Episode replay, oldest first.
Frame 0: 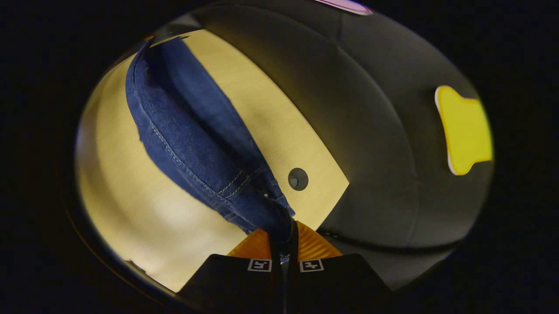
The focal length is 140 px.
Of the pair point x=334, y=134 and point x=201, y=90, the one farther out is point x=334, y=134.
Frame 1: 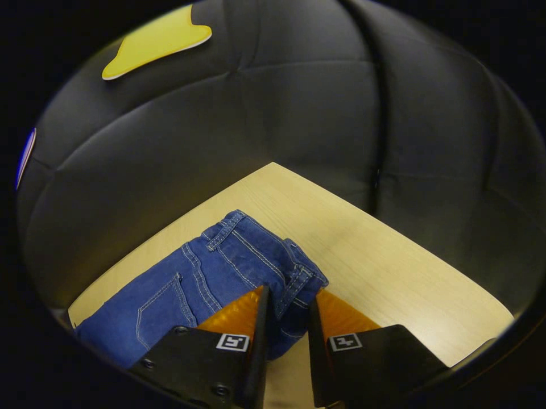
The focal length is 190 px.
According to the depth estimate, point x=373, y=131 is 0.30 m from the camera.
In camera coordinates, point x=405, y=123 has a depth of 0.23 m.
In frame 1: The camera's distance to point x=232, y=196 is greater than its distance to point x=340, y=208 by 0.10 m.
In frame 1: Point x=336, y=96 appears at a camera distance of 0.26 m.
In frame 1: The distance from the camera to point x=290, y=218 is 0.24 m.
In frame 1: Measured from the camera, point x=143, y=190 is 0.25 m away.
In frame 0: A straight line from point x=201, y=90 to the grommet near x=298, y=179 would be 0.30 m long.
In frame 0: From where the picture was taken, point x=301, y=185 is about 0.32 m away.
